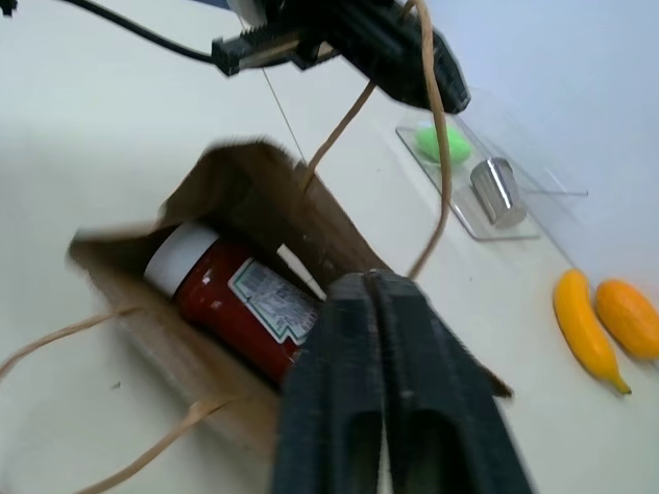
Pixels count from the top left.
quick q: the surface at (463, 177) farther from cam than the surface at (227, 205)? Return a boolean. True
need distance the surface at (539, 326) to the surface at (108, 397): ~18.6 inches.
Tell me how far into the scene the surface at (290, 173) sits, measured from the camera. ~9.7 inches.
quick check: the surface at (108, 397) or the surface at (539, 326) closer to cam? The surface at (108, 397).
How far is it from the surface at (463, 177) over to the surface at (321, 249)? ~18.4 inches.
